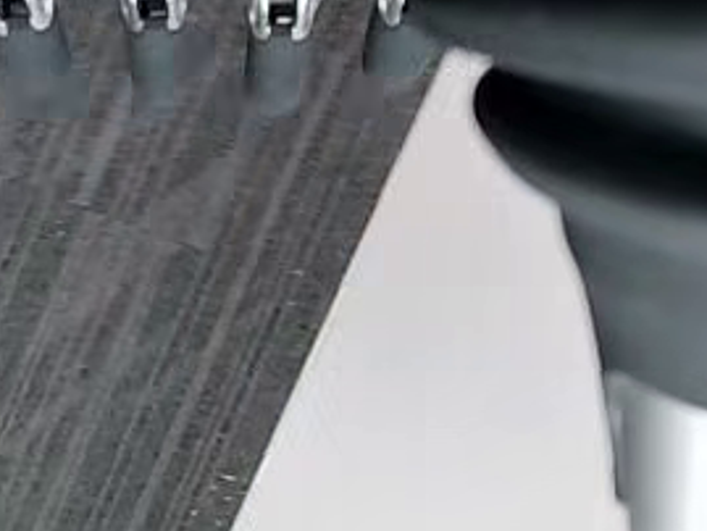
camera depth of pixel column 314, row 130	715mm
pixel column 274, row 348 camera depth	776mm
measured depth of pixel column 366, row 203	765mm
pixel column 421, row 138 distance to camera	779mm
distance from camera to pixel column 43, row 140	616mm
